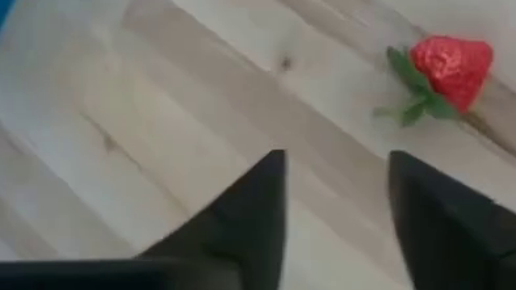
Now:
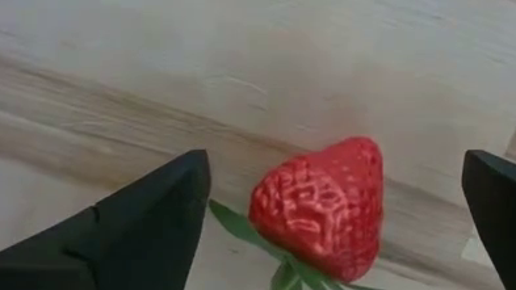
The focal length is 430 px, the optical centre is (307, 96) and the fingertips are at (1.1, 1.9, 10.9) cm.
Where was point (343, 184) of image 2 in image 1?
[463, 51]
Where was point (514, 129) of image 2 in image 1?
out of view
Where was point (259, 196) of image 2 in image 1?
[415, 47]
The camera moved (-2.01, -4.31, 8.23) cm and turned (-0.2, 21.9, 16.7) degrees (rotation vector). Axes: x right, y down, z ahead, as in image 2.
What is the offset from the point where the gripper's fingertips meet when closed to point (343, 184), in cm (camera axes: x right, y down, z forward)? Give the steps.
Same point in image 1: (463, 51)
Lens distortion: small
With the camera's turn undone = (463, 51) rotated by (0.2, -21.9, -16.7) degrees = (276, 34)
Parallax in y = 34 − 184 = -150 px
Pixels from centre = 34 − 96 = -62 px
Depth = (focal length × move down − pixels from centre × move ahead) / parallax = (430 × (-4.31) − (-62) × 8.23) / (-150) = (-1853.3 − (-510.26)) / (-150) = -1343.04 / (-150) = 9.0 cm
Right of the camera = (x − centre x) × depth / focal length = (343 − 307) × 9.0 / 430 = 0.8 cm
Down from the camera = (y − centre y) × depth / focal length = (184 − 96) × 9.0 / 430 = 1.8 cm
From the fingertips = (right, down, depth) − fingertips = (0.8, 1.8, 9.0) − (1.1, 1.9, 10.9) = (-0.3, -0.1, -1.9) cm
Between the fingers? yes
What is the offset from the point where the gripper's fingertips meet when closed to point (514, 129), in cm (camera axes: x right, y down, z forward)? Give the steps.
Same point in image 1: out of view, so can't triangulate
Depth ≈ 11.8 cm
Right of the camera = (x − centre x) × depth / focal length = (514 − 307) × 11.8 / 430 = 5.7 cm
Down from the camera = (y − centre y) × depth / focal length = (129 − 96) × 11.8 / 430 = 0.9 cm
From the fingertips = (right, down, depth) − fingertips = (5.7, 0.9, 11.8) − (1.1, 1.9, 10.9) = (4.6, -1.0, 0.9) cm
Between the fingers? maybe
